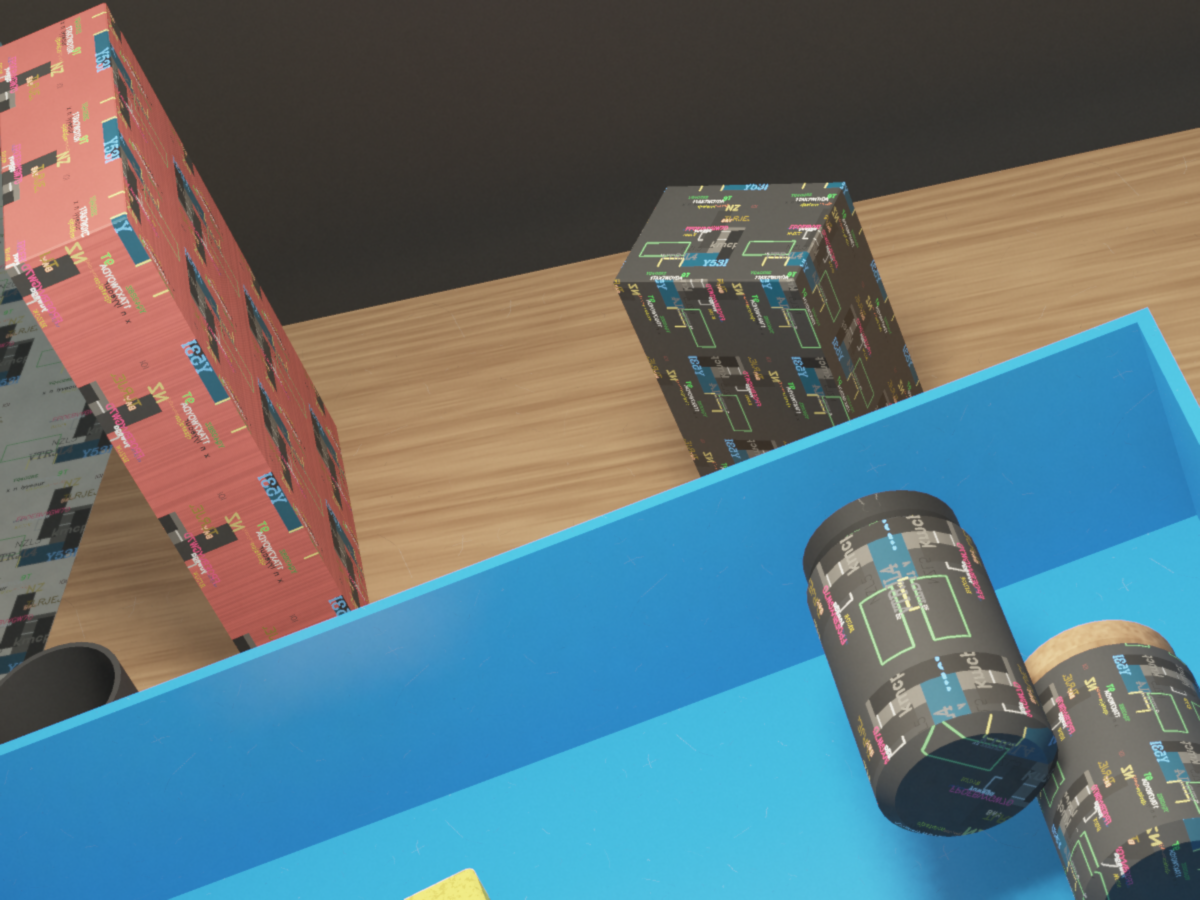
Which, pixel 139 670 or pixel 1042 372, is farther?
pixel 139 670

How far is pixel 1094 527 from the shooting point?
1.340 m

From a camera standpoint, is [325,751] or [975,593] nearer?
[975,593]

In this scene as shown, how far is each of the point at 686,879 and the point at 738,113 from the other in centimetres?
52.2

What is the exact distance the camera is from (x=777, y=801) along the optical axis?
4.282 ft

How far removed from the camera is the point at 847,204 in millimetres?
1354

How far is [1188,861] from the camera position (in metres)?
1.125

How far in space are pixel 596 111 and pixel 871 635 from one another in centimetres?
56.2

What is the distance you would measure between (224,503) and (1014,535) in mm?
366

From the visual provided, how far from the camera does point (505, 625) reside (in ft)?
4.342

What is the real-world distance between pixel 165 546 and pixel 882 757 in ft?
1.871

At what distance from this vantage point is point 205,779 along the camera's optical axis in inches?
53.24

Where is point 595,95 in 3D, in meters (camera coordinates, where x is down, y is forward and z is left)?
(-0.197, 1.657, 0.002)

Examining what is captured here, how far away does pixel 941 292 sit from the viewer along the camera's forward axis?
153.1 centimetres

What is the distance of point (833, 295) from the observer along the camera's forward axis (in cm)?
134.4

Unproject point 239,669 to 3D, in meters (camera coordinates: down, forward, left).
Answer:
(0.097, 1.316, 0.159)

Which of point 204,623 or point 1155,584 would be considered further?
point 204,623
